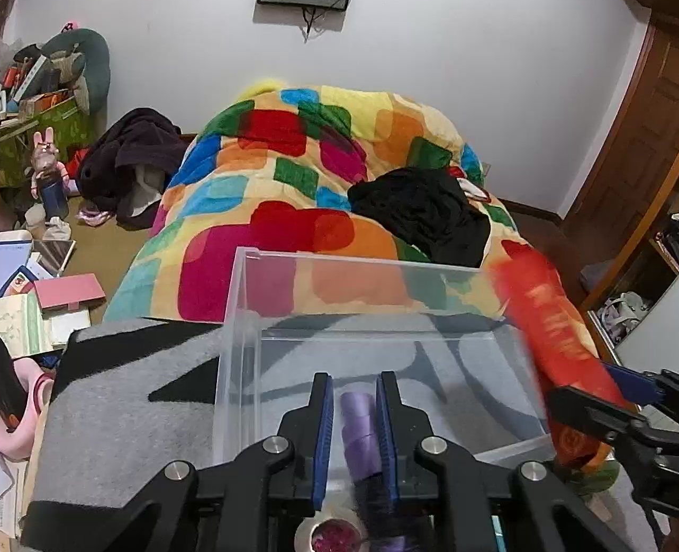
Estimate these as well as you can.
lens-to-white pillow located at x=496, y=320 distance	no white pillow in view
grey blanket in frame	yes
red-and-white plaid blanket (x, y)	not in frame
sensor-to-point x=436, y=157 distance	83.6 cm
